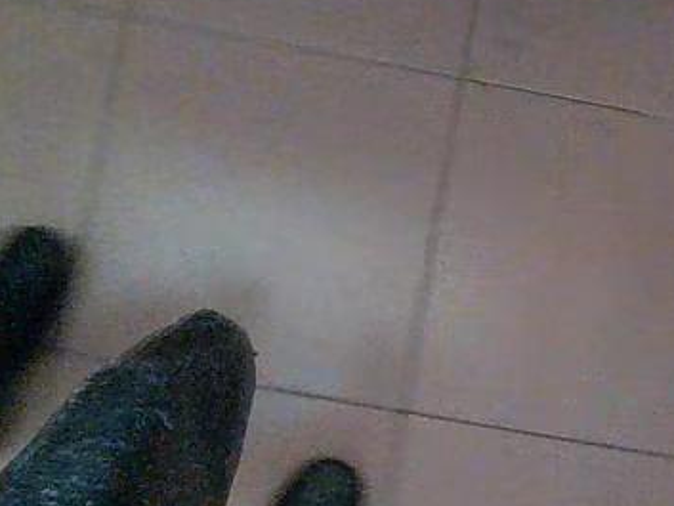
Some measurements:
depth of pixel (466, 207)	664 mm.
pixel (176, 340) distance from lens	91 mm.
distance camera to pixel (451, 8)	680 mm.
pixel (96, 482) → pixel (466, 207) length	616 mm.
